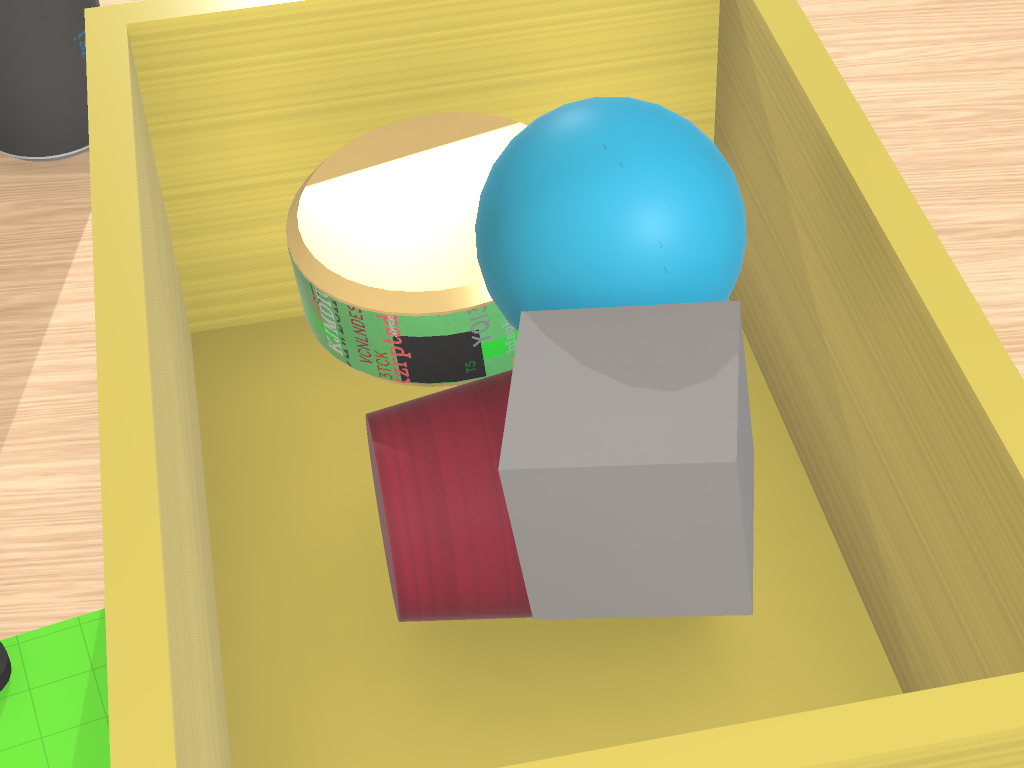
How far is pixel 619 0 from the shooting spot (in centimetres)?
55.2

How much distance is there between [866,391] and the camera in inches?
18.70

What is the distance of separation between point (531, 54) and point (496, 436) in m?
0.150

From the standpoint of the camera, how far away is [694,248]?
1.397 feet

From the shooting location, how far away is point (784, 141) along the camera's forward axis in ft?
1.685

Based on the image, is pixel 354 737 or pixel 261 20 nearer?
pixel 354 737

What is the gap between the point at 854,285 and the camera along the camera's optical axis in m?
0.471

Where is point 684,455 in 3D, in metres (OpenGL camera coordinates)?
(0.036, -0.015, -0.382)

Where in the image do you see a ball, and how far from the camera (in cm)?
(609, 212), 42.0 cm

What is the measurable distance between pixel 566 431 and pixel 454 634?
13.0 cm

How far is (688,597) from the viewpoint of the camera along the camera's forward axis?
0.411 meters

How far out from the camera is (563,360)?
40.9 cm

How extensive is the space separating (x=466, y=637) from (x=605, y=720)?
47 mm

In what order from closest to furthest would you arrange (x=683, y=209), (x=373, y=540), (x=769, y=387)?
(x=683, y=209)
(x=373, y=540)
(x=769, y=387)

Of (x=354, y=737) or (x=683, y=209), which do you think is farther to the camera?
(x=354, y=737)

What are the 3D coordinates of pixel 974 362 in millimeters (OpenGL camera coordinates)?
(102, 5, -406)

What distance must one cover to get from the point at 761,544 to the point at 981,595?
117 mm

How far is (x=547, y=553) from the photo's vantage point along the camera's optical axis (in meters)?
0.405
